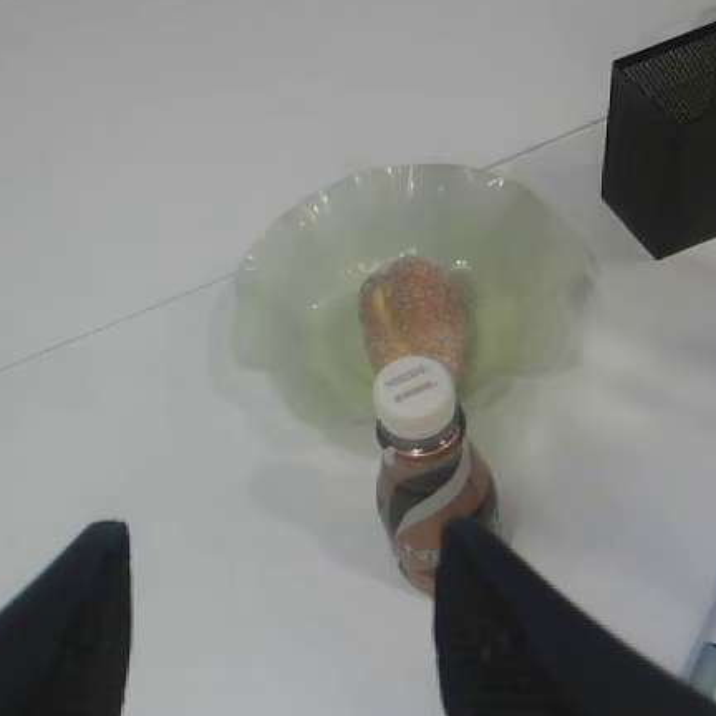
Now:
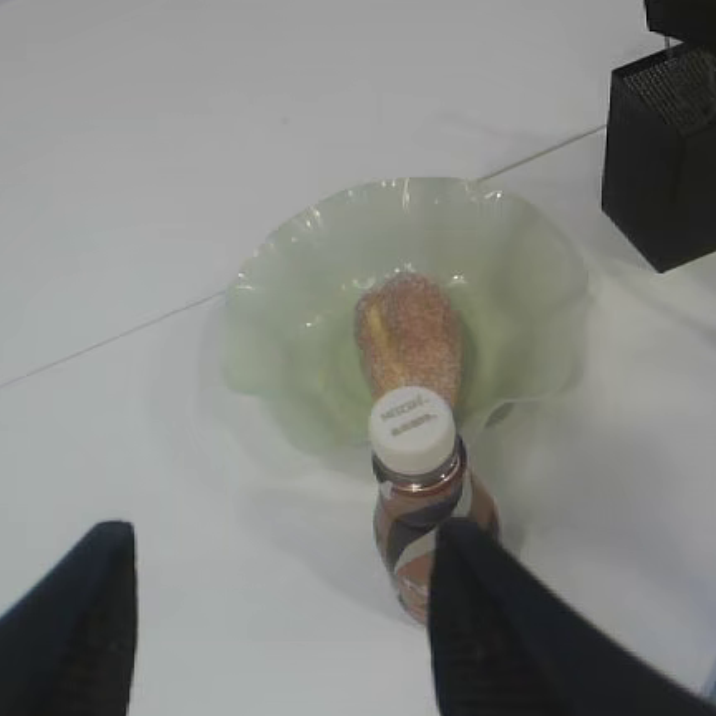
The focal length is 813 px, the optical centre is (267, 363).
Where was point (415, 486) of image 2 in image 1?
[416, 451]
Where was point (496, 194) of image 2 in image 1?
[498, 182]
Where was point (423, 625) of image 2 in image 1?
[425, 597]
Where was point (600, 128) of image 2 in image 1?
[601, 119]
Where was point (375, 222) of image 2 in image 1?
[381, 208]
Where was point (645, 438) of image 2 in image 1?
[639, 417]
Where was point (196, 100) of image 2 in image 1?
[207, 89]
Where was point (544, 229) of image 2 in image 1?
[545, 215]
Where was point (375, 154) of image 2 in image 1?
[381, 143]
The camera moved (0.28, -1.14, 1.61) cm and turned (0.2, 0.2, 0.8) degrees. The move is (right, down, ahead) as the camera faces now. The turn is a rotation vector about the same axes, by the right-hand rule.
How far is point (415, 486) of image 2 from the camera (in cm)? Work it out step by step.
Match in image 1: (416, 451)
Lens distortion: small
With the camera's turn undone = (416, 451) rotated by (-0.2, -0.2, -0.8) degrees = (414, 452)
Disparity in y = 452 − 486 = -34 px
Pixels from centre = 452 − 363 = 89 px
Depth = (focal length × move down − pixels from centre × move ahead) / disparity = (813 × (-1.14) − 89 × 1.61) / (-34) = (-926.82 − 143.29) / (-34) = -1070.11 / (-34) = 31.5 cm
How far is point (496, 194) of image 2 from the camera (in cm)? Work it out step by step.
Match in image 1: (498, 182)
Lens distortion: small
With the camera's turn undone = (498, 182) rotated by (-0.2, -0.2, -0.8) degrees = (492, 182)
Disparity in y = 182 − 194 = -12 px
Pixels from centre = 182 − 363 = -181 px
Depth = (focal length × move down − pixels from centre × move ahead) / disparity = (813 × (-1.14) − (-181) × 1.61) / (-12) = (-926.82 − (-291.41)) / (-12) = -635.41 / (-12) = 53.0 cm
